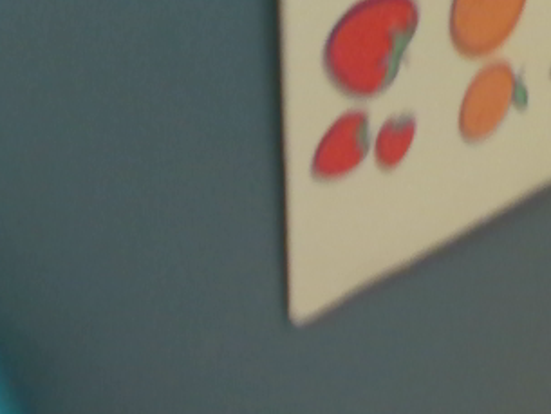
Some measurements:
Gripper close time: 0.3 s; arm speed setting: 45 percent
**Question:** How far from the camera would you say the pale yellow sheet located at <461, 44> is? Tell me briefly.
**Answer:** It's 0.146 meters away.

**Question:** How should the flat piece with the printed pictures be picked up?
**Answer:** Gently, by its edge

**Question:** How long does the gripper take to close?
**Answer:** The gripper takes 0.3 s to close.

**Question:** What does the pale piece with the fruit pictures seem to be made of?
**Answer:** Paper or thin card

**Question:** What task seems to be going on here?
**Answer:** Unclear, perhaps approaching a picture card

